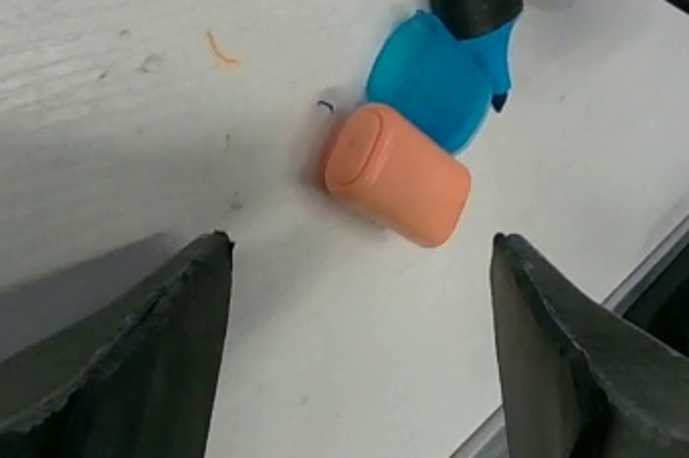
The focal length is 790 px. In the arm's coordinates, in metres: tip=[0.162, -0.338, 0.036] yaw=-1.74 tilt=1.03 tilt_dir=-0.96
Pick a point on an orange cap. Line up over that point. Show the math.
Orange cap: pixel (384, 168)
Going straight down, the gripper lands at: (257, 218)
Gap right in the picture: about 0.021 m
Gap up in the picture: about 0.011 m
Picture right, in the arm's axes = (cos(yaw), sin(yaw)) = (cos(-1.74), sin(-1.74)) = (-0.168, -0.986)
Picture up, in the arm's axes = (-sin(yaw), cos(yaw)) = (0.986, -0.168)
Move = gap right * picture right + gap up * picture up = 0.021 * (-0.168, -0.986) + 0.011 * (0.986, -0.168) = (0.007, -0.023) m
Goal = tip + move = (0.162, -0.338) + (0.007, -0.023) = (0.169, -0.361) m
Distance to move = sqrt(0.007^2 + (-0.023)^2) = 0.024 m
Lined up before moving (within 0.02 m)? 0.024 >= 0.02, so no
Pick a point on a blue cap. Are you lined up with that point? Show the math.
Blue cap: pixel (425, 77)
Going straight down, the gripper lands at: (257, 218)
Gap right in the picture: about 0.045 m
Gap up in the picture: about 0.027 m
Picture right, in the arm's axes = (cos(yaw), sin(yaw)) = (cos(-1.74), sin(-1.74)) = (-0.168, -0.986)
Picture up, in the arm's axes = (-sin(yaw), cos(yaw)) = (0.986, -0.168)
Move = gap right * picture right + gap up * picture up = 0.045 * (-0.168, -0.986) + 0.027 * (0.986, -0.168) = (0.019, -0.049) m
Goal = tip + move = (0.162, -0.338) + (0.019, -0.049) = (0.181, -0.387) m
Distance to move = sqrt(0.019^2 + (-0.049)^2) = 0.053 m
Lined up (within 0.02 m)? 0.053 >= 0.02, so no
